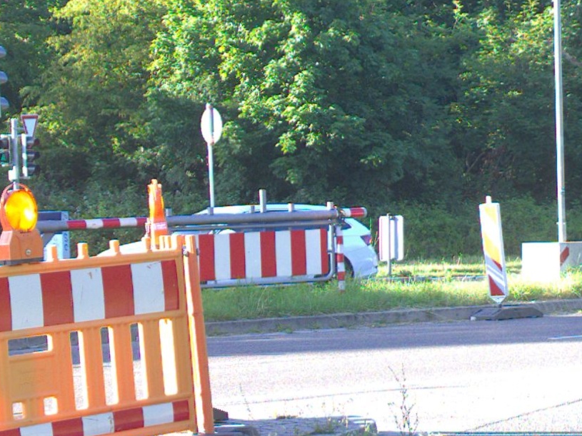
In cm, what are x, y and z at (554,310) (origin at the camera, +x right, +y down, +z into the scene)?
(294, 103, 2719)

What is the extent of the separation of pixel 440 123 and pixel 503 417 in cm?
4373

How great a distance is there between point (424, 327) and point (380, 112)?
30805 millimetres

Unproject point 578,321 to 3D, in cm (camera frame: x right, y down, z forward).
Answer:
(310, 111, 2625)

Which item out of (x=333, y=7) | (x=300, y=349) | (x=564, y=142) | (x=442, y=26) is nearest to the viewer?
(x=300, y=349)

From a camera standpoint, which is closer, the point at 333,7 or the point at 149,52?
the point at 333,7

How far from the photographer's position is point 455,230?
184 ft

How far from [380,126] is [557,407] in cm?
4062

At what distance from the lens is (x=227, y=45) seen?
56708 millimetres

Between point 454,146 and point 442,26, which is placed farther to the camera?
point 442,26

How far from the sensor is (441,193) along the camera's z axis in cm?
5955

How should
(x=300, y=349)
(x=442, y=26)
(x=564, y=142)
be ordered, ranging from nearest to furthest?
(x=300, y=349) → (x=564, y=142) → (x=442, y=26)

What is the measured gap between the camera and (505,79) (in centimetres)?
6511

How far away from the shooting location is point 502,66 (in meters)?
64.0

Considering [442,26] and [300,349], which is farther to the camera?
[442,26]

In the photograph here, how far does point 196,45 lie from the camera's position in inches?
2269

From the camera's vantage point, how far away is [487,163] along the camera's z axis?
198ft

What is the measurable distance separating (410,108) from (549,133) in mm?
4791

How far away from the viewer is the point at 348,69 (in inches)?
2172

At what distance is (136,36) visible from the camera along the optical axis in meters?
61.3

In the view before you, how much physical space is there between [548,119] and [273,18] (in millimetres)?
7801

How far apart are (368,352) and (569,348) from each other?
1.83 meters

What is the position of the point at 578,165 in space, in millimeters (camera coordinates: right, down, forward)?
(7227, -1315, 61368)
